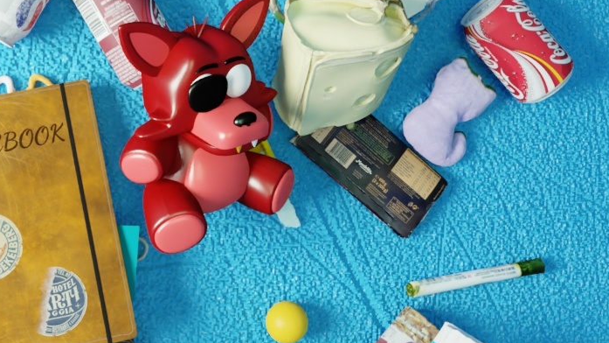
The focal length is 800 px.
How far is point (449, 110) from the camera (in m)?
0.78
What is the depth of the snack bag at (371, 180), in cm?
78.8
